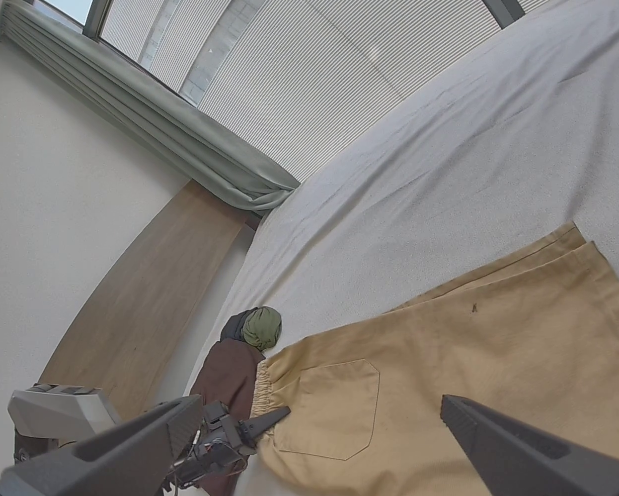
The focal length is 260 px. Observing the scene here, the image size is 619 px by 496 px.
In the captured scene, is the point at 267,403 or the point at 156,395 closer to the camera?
the point at 267,403

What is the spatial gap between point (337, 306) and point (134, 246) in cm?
99.9

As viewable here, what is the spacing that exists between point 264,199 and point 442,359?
1285mm

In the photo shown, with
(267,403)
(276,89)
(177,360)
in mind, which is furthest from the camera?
(276,89)

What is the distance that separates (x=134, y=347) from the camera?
0.817m

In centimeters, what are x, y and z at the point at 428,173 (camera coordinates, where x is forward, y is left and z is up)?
(47.0, -23.2, 14.9)

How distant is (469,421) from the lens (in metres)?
0.065

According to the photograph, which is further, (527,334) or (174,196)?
(174,196)

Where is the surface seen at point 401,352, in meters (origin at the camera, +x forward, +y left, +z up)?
(0.265, -0.103, -0.116)

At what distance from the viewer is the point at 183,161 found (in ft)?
4.240

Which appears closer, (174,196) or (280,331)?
(280,331)

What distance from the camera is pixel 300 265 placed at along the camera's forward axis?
68.2 cm

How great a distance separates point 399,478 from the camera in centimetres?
16.1

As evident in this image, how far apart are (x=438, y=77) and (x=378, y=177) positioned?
0.597 m

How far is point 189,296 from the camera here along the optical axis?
106.3cm

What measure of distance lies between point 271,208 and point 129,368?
3.364 feet

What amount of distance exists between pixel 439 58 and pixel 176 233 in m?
1.430

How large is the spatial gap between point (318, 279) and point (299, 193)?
777mm

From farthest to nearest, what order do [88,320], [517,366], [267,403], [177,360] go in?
1. [177,360]
2. [88,320]
3. [267,403]
4. [517,366]

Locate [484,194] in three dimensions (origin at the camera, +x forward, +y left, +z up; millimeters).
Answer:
(324, -251, 82)

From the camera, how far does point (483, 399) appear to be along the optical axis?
0.578 feet

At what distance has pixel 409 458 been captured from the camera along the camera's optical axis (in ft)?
0.569

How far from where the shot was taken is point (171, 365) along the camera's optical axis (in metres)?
0.891
